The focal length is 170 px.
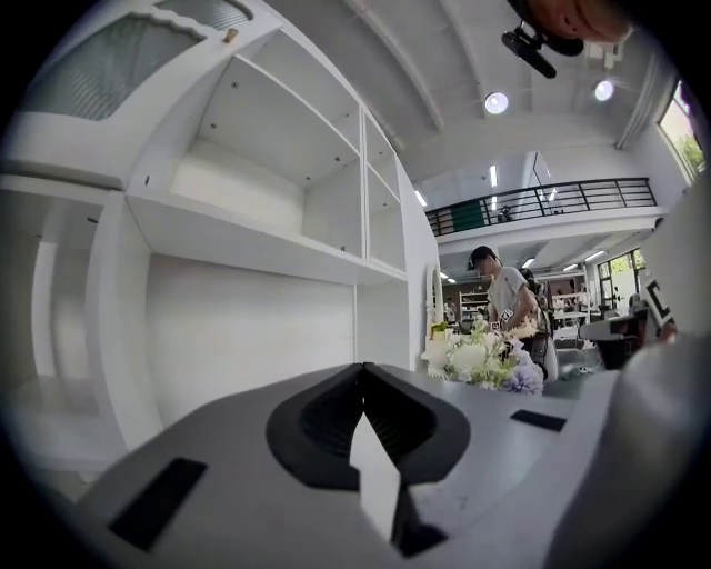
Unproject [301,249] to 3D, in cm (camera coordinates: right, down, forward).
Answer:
(-9.4, -5.5, 26.4)

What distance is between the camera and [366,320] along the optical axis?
70.4cm

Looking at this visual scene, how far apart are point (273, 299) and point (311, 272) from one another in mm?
139

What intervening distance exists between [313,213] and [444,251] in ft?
13.17

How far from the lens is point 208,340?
303 mm

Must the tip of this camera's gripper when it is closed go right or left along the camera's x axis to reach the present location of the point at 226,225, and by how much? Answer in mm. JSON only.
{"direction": "left", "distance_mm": 164}

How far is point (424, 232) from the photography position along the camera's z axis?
6.054ft

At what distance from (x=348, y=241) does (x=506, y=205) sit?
498.4cm

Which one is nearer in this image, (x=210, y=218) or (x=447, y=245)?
(x=210, y=218)

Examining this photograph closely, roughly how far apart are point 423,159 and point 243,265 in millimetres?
5669

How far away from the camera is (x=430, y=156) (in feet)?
13.18

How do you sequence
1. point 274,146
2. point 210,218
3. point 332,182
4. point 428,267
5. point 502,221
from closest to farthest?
1. point 210,218
2. point 274,146
3. point 332,182
4. point 428,267
5. point 502,221

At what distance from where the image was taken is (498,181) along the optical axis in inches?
156.66

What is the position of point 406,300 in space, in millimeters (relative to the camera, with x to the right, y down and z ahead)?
(177, 66, 615)

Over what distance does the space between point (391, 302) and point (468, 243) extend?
12.624ft

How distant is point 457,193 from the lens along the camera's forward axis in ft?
15.21

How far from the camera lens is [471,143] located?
3369mm

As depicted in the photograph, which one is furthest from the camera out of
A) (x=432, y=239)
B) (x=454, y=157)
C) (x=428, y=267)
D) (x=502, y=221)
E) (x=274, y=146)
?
(x=454, y=157)

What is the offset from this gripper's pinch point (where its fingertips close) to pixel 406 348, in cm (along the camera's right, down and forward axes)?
(16.9, 19.3, 48.5)

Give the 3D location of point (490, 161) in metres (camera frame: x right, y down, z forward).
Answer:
(3.889, -3.596, 3.539)

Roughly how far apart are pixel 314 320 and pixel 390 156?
0.82 meters

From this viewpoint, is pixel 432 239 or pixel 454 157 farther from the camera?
pixel 454 157

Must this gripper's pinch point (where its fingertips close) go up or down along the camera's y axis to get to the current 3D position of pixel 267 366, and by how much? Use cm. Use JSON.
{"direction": "down", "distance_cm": 18.4}

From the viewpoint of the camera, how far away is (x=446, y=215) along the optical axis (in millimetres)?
3963

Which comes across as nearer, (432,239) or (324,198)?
(324,198)

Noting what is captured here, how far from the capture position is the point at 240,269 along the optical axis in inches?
15.14

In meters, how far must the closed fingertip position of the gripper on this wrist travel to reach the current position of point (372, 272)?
0.36
